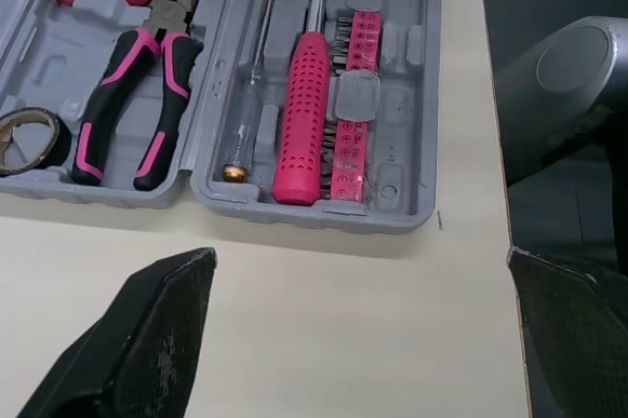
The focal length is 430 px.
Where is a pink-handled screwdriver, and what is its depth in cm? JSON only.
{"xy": [297, 175], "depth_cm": 20.9}
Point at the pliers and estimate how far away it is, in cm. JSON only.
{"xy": [163, 36], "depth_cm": 24.9}
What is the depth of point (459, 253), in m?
0.214
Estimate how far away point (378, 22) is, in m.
0.248
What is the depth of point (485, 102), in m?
0.246
